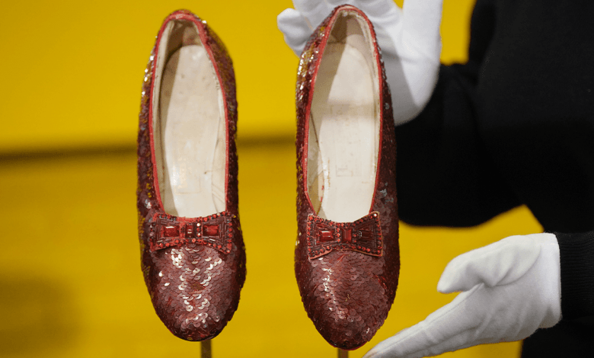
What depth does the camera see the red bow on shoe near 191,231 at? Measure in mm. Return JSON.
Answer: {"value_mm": 406}
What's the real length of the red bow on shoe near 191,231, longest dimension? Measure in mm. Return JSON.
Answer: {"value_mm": 56}
